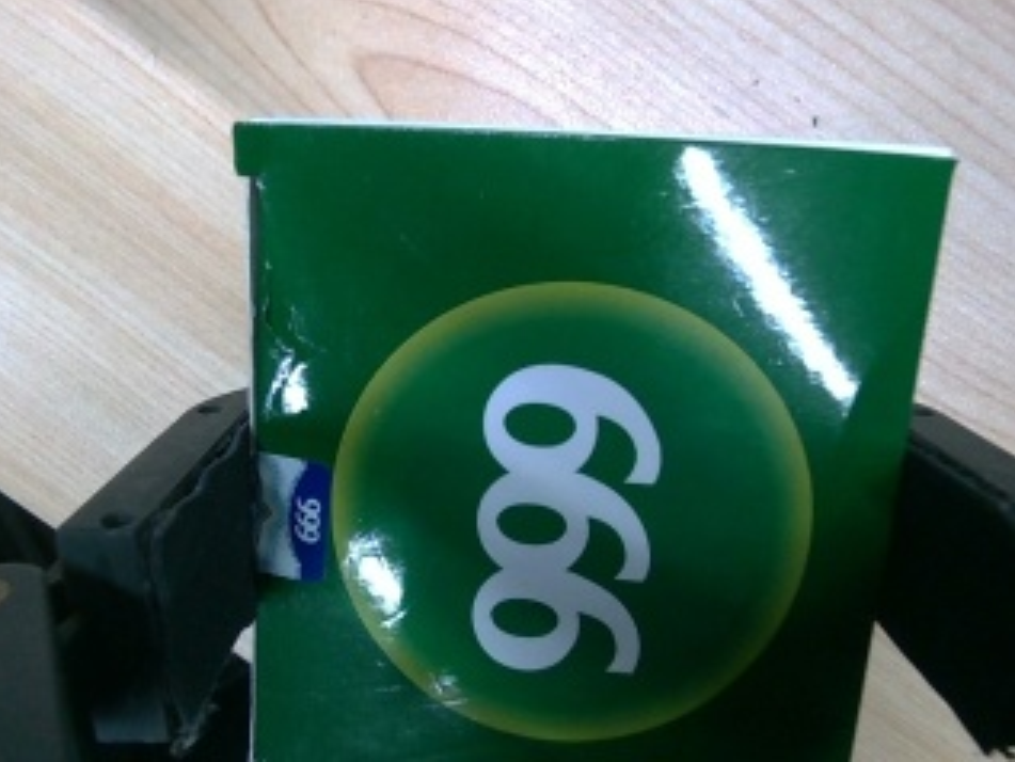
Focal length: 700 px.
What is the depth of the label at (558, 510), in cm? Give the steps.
Real size ≈ 5.3 cm
Opposite edges: (337, 510), (811, 510)
Size in pixels = 811 − 337 = 474 px
Depth = focal length × real size / size in pixels = 700 × 5.3 / 474 = 7.8 cm
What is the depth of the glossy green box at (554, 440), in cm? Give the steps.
Real size ≈ 7.1 cm
Opposite edges: (257, 440), (904, 440)
Size in pixels = 904 − 257 = 647 px
Depth = focal length × real size / size in pixels = 700 × 7.1 / 647 = 7.7 cm
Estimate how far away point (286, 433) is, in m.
0.079
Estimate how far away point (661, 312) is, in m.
0.073
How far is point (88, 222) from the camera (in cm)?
15.7
